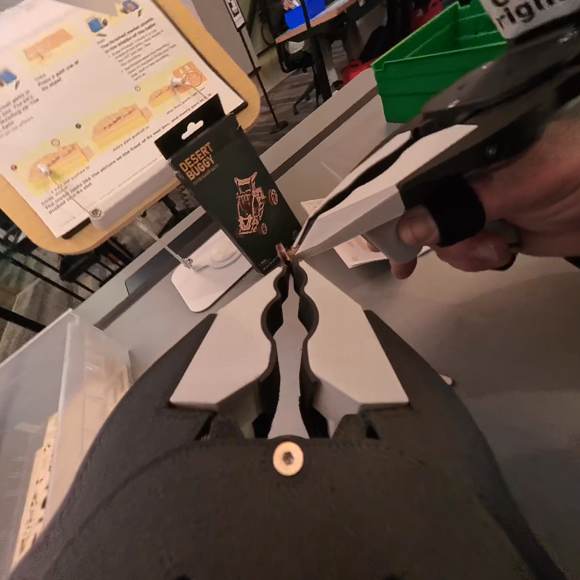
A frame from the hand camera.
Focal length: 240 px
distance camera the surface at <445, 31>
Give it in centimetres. Roughly 46.4 cm.
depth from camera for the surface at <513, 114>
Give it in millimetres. Roughly 96 mm.
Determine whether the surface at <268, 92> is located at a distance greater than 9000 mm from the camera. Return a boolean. False
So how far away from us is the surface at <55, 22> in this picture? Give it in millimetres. Roughly 308 mm.
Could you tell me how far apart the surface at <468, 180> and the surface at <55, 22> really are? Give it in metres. Roughly 0.515 m.
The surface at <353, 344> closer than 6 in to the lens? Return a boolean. True
